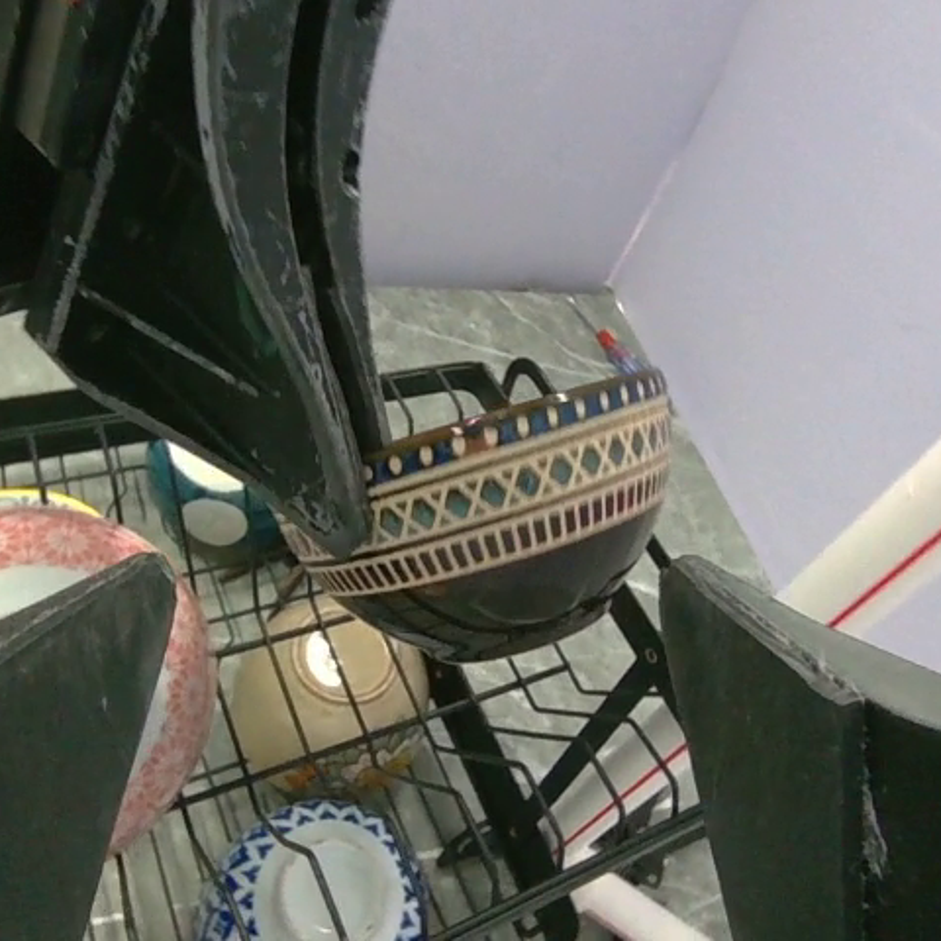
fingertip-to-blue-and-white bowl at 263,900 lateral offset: 3.0 in left
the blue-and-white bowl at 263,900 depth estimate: 14.9 in
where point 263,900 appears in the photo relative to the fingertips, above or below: below
